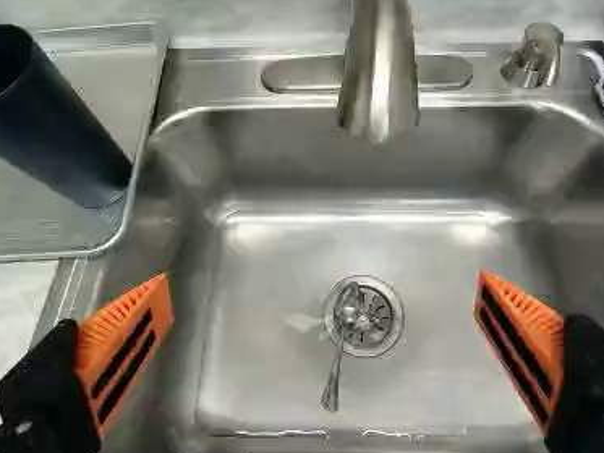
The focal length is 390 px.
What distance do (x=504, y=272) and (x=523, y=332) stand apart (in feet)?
1.592

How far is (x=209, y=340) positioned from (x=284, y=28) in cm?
43.9

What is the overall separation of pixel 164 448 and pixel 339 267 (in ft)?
1.019

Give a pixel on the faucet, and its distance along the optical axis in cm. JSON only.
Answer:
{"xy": [381, 81], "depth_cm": 21.7}

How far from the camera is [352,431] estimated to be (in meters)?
0.507

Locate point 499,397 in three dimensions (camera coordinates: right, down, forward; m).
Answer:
(0.253, 0.218, 0.502)

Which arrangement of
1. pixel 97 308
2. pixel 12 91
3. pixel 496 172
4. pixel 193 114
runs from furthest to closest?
pixel 496 172 → pixel 193 114 → pixel 97 308 → pixel 12 91

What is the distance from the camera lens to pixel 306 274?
59.5 cm

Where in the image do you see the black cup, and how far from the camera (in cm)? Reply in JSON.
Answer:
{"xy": [31, 122], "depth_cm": 29.0}

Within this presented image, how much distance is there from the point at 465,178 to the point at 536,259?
0.157m

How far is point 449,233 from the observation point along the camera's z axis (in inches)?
23.96

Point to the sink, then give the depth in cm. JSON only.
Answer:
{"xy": [258, 374], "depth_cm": 54.2}

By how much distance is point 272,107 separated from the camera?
0.465 m

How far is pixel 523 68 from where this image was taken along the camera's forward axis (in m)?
0.433

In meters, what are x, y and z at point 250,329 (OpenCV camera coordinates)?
(-0.073, 0.144, 0.566)

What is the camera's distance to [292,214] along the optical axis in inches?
24.68

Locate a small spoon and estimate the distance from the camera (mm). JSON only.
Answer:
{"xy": [332, 381], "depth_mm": 535}

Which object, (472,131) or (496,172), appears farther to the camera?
(496,172)

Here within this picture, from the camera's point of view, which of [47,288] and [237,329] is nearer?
[47,288]

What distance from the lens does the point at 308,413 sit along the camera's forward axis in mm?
520

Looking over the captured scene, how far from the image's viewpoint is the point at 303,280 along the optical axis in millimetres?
591
